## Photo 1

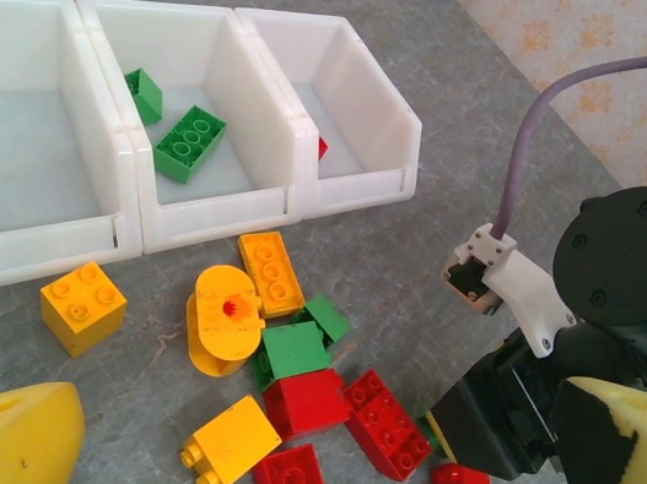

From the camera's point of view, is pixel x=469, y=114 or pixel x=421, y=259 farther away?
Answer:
pixel x=469, y=114
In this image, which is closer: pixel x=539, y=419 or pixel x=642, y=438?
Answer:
pixel x=642, y=438
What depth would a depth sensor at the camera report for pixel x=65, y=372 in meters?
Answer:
0.268
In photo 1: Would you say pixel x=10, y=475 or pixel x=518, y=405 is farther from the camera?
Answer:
pixel x=518, y=405
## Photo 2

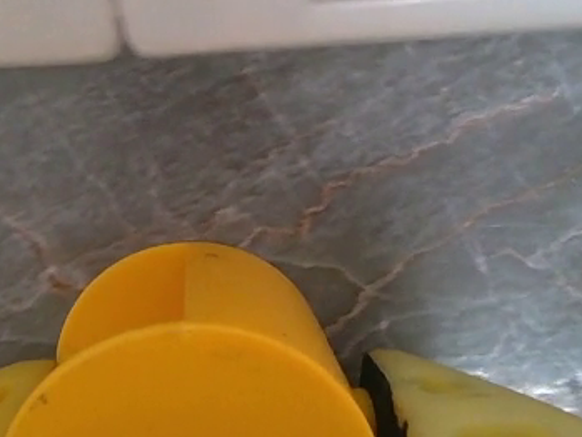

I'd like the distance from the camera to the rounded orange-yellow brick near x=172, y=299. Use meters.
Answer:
0.077
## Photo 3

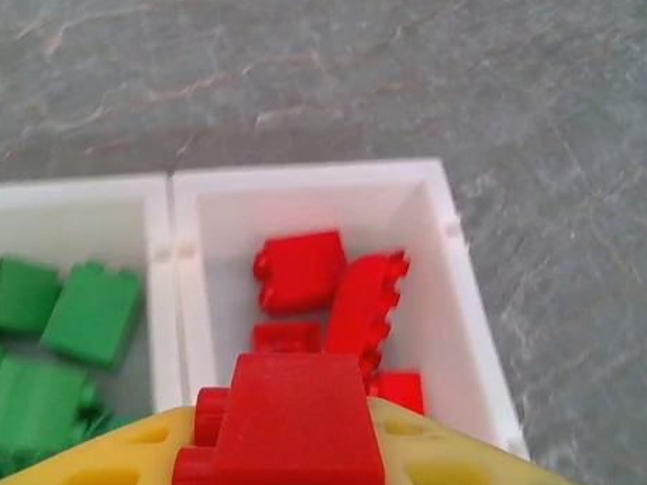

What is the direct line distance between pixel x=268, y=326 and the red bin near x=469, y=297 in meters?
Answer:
0.091
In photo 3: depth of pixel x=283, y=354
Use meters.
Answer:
0.087
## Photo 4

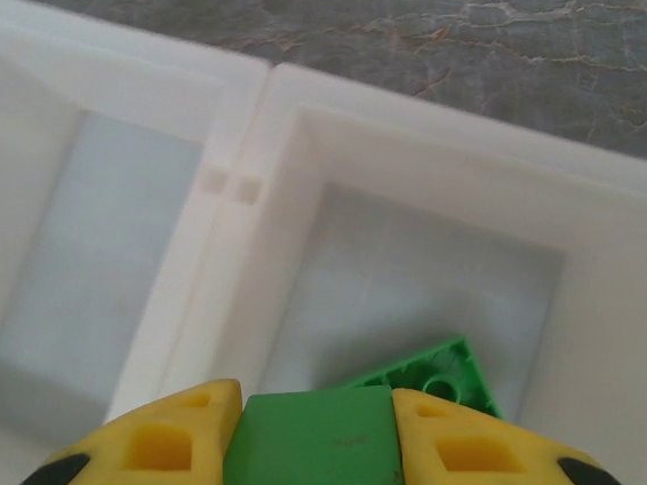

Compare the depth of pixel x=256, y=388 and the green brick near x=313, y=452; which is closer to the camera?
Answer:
green brick near x=313, y=452
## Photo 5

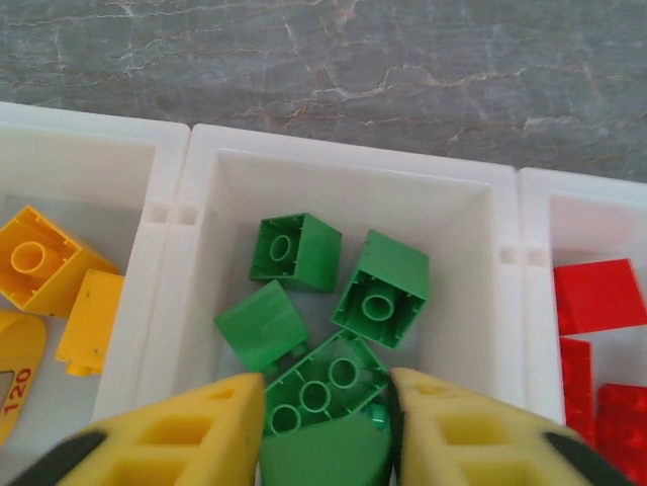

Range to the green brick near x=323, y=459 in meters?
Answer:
0.089
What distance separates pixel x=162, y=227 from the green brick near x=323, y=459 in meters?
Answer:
0.086
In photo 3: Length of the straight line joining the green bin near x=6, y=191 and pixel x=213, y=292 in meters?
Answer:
0.112
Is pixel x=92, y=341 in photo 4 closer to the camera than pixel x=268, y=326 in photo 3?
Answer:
yes
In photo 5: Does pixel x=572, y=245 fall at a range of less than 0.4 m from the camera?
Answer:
yes
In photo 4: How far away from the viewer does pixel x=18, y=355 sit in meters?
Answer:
0.197
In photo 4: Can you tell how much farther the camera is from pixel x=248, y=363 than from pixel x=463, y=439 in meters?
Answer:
0.081
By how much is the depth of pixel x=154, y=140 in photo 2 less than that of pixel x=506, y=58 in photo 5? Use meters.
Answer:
0.173
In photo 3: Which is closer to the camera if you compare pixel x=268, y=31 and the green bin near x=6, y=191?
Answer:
green bin near x=6, y=191
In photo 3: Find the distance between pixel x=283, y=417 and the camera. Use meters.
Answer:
0.071
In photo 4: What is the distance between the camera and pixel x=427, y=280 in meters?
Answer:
0.180
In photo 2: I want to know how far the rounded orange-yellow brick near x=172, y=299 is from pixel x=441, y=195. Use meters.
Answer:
0.042
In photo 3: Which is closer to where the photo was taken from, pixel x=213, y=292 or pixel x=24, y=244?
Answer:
pixel x=24, y=244
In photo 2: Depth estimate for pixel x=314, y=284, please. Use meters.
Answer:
0.097
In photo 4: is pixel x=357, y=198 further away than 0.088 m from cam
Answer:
yes
